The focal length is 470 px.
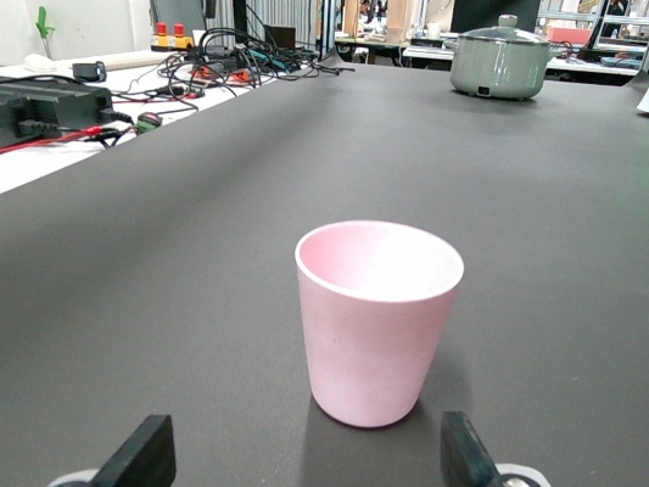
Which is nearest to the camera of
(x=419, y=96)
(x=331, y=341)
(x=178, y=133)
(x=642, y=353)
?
(x=331, y=341)

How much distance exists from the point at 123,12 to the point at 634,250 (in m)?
2.79

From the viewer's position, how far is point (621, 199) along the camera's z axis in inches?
22.19

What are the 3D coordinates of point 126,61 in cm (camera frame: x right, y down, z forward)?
(-59.1, -54.1, 144.6)

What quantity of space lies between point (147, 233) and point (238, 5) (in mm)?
1274

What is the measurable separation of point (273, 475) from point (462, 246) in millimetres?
281

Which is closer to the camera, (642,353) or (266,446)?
(266,446)

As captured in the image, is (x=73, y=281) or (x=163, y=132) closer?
(x=73, y=281)

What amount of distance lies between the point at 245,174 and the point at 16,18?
9.073 ft

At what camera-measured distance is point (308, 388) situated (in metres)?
0.25

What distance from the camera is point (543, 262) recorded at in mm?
397

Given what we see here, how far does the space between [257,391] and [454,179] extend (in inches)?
17.04

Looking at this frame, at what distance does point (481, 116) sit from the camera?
3.313ft

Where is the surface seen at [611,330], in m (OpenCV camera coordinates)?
(0.195, 0.059, 0.309)

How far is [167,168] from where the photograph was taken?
22.68 inches

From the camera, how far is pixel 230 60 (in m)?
1.41

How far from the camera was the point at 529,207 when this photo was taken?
0.52 m

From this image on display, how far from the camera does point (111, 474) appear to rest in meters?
0.12

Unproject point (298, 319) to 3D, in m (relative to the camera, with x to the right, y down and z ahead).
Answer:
(-0.017, 0.050, 0.306)

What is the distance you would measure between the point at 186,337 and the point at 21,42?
9.932 feet

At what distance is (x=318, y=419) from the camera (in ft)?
0.76

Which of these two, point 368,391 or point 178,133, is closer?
point 368,391

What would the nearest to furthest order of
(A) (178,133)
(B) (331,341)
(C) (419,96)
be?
1. (B) (331,341)
2. (A) (178,133)
3. (C) (419,96)
